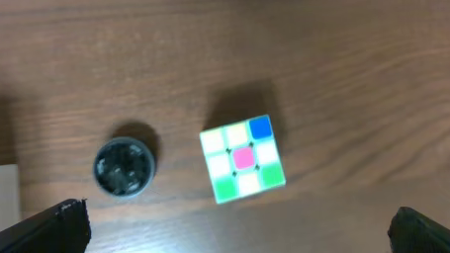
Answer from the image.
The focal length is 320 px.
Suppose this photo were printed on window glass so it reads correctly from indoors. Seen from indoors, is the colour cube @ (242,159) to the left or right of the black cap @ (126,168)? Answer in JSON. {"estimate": "right"}
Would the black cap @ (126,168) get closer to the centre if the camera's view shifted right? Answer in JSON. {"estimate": "no"}
